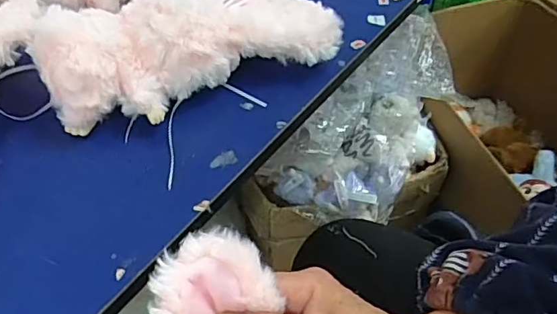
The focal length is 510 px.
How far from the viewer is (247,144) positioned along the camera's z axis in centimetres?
38.1

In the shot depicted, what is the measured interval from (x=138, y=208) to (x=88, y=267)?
0.167 feet

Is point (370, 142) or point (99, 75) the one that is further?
point (370, 142)

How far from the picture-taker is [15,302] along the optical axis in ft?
0.99

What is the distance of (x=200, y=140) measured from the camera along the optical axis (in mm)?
382

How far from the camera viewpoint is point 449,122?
2.506 feet

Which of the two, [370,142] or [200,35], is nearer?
[200,35]

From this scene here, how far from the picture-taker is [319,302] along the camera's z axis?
0.28 meters

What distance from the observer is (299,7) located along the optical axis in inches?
16.52

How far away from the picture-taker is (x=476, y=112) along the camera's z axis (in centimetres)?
105.3

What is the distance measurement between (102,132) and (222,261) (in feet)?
0.58

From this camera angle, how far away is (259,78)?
0.41m

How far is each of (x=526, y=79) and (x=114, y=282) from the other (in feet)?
3.23

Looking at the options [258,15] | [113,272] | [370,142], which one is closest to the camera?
[113,272]

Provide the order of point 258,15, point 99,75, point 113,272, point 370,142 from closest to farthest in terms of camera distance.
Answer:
point 113,272, point 99,75, point 258,15, point 370,142

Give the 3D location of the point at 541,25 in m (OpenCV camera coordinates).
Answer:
(0.483, -0.243, 0.980)

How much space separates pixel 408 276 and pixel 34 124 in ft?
1.09

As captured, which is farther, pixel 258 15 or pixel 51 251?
pixel 258 15

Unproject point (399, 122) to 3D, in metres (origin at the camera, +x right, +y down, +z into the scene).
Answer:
(0.160, -0.046, 0.696)

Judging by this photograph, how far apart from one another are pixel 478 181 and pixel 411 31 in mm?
289

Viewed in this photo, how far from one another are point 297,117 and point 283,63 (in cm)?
4.6

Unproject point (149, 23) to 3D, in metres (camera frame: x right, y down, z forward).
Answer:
(-0.094, -0.097, 0.368)

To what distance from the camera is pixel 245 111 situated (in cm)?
40.4
